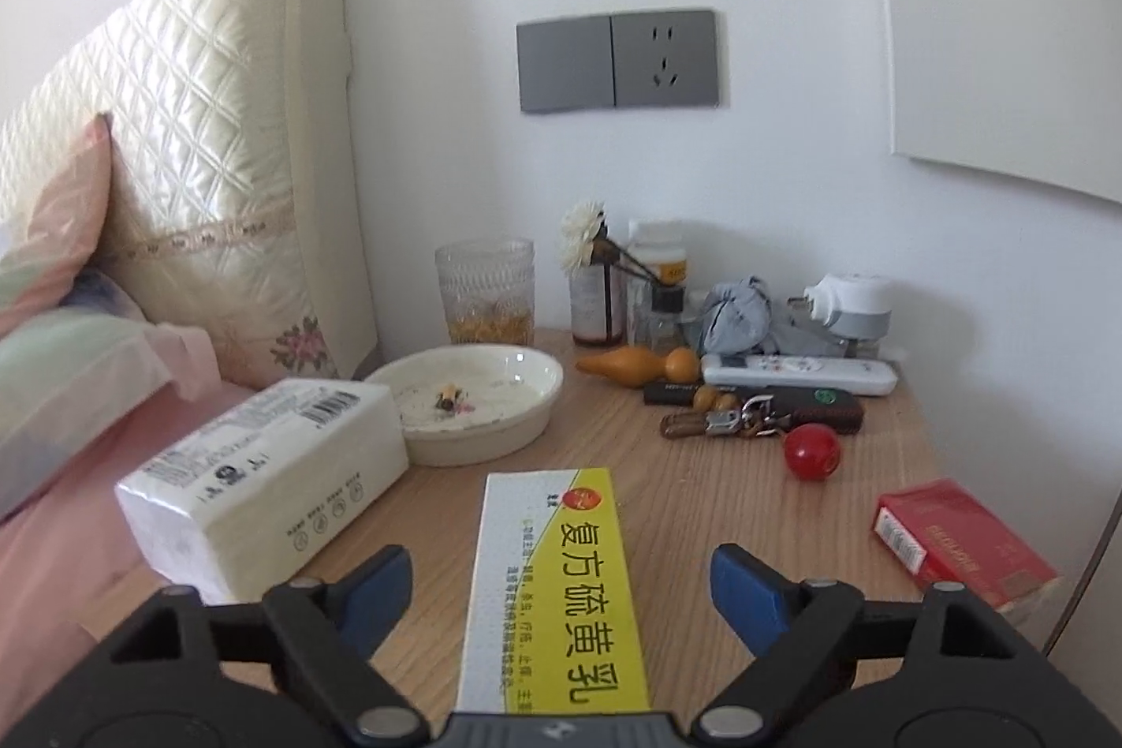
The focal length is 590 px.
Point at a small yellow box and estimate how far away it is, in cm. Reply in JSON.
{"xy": [549, 639], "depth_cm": 16.7}
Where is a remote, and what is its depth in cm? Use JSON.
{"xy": [799, 372], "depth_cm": 38.6}
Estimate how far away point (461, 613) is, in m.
0.23
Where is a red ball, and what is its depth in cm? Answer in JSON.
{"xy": [812, 450], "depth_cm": 29.1}
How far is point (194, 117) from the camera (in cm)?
43.7
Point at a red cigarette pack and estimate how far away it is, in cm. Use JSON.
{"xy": [939, 532], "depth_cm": 21.7}
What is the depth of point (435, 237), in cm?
56.3
